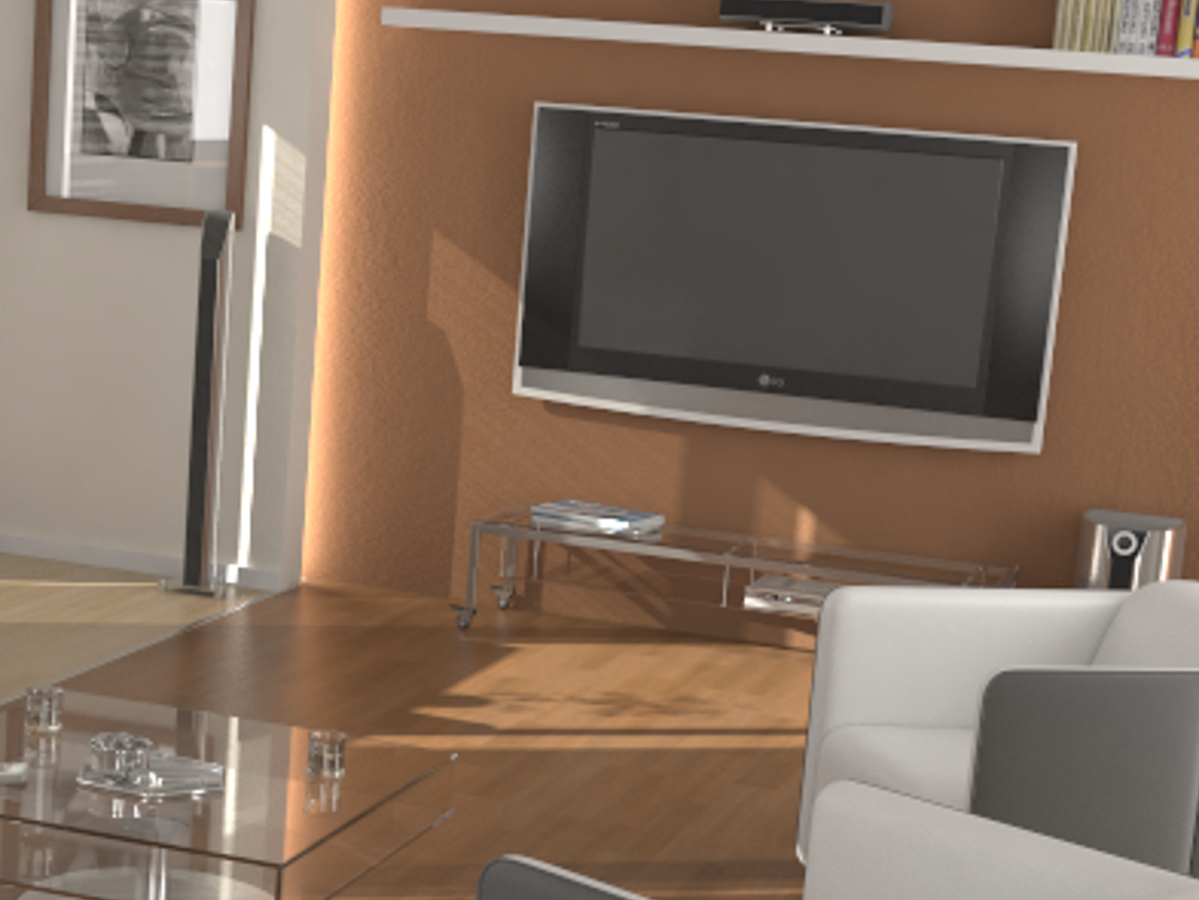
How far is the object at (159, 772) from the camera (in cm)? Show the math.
Endpoints: (79, 777), (223, 772)
Actual size ≈ 27.3 cm
Size in the image = √((223 - 79)² + (777 - 772)²) = 144 px
Focal length ≈ 2710 px
Depth = focal length · actual size / size in the image = 2710 · 27.3 / 144 = 513.8 cm
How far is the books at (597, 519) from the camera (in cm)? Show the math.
Endpoints: (530, 511), (662, 528)
Actual size ≈ 39.7 cm
Size in the image = √((662 - 530)² + (528 - 511)²) = 133 px
Depth = focal length · actual size / size in the image = 2710 · 39.7 / 133 = 808.9 cm
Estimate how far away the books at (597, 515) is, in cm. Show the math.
Endpoints: (529, 507), (661, 529)
Actual size ≈ 39.7 cm
Size in the image = √((661 - 529)² + (529 - 507)²) = 134 px
Depth = focal length · actual size / size in the image = 2710 · 39.7 / 134 = 802.9 cm
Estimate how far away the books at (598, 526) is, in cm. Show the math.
Endpoints: (532, 518), (662, 530)
Actual size ≈ 38.7 cm
Size in the image = √((662 - 532)² + (530 - 518)²) = 131 px
Depth = focal length · actual size / size in the image = 2710 · 38.7 / 131 = 800.6 cm
